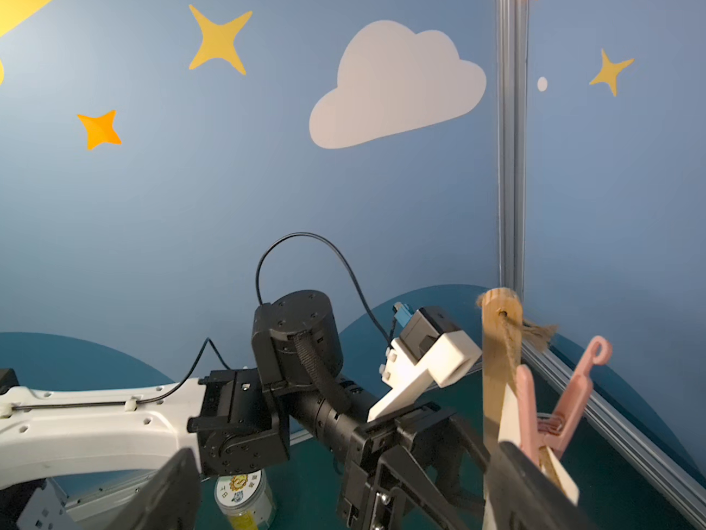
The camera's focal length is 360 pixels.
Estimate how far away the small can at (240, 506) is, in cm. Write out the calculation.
True size ≈ 8.0 cm
Opposite edges: (222, 512), (272, 498)
Size in pixels = √((272 - 222)² + (512 - 498)²) = 52 px
Distance = focal length · true size / size in pixels = 360 · 8.0 / 52 = 55.4 cm
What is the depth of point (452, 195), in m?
0.66
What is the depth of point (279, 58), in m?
0.52
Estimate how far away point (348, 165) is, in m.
0.60
